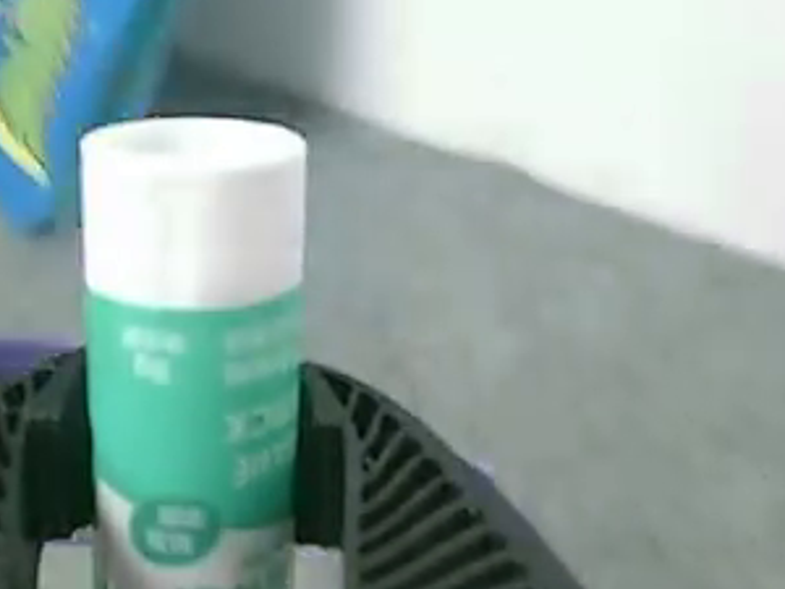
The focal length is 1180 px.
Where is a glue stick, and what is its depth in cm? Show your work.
Pixel: (194, 202)
Edges: (95, 455), (294, 455)
Span in the image = 294 − 95 = 199 px
Actual span ≈ 1.9 cm
Depth = focal length × actual span ÷ span in the image = 1180 × 1.9 ÷ 199 = 11.3 cm
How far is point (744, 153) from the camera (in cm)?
52.7
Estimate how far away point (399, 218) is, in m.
0.58
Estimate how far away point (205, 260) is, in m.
0.10
